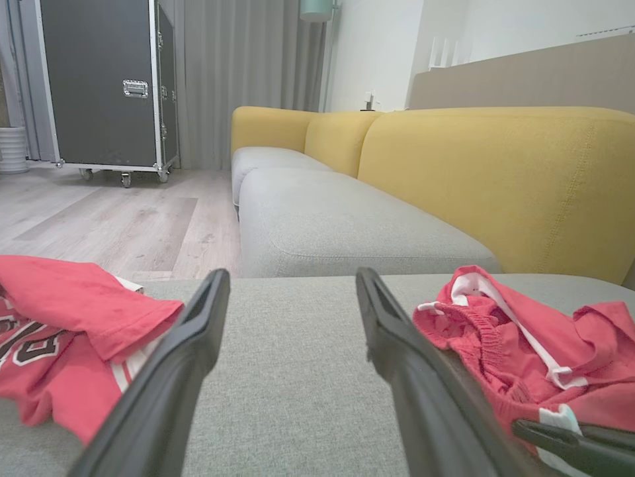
[request] Depth comparison between the mustard-yellow backrest at (516, 172) and pixel (294, 139): which is farther?
[reply] Pixel (294, 139).
[request] Could you tell me how far apart pixel (171, 456) and pixel (190, 128) really are?
[reply] 3.58 m.
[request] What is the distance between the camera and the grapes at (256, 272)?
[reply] I can't find the grapes in this picture.
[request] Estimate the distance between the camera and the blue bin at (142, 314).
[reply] This image doesn't seem to have a blue bin in it.
